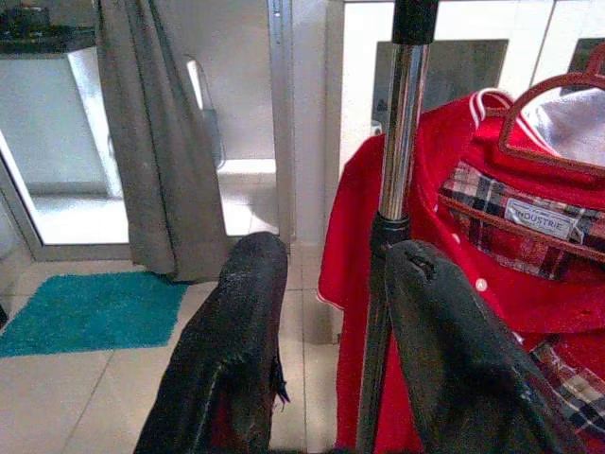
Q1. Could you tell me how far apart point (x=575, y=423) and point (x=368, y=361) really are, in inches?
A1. 7.4

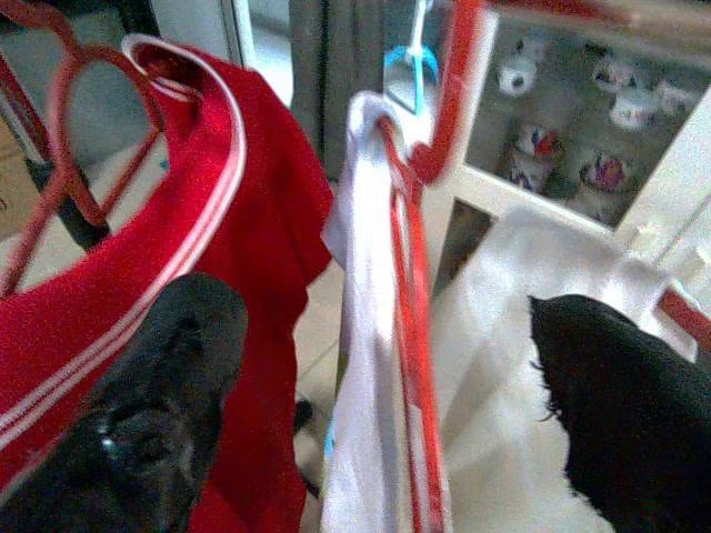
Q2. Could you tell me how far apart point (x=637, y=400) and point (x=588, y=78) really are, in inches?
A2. 29.4

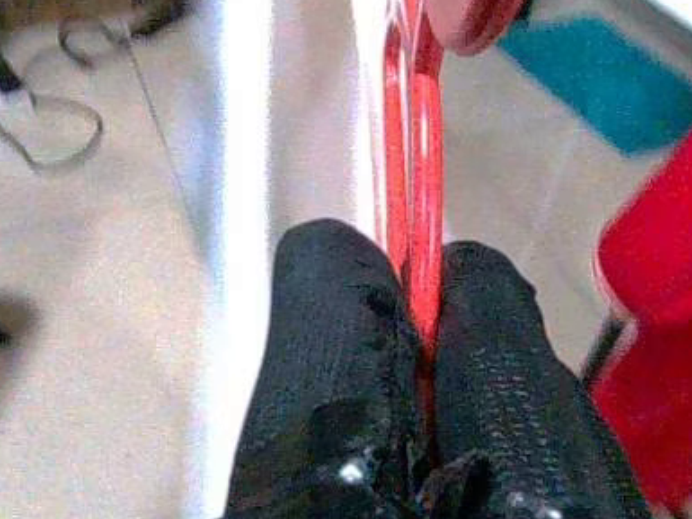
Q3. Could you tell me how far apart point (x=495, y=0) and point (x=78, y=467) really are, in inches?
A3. 39.1

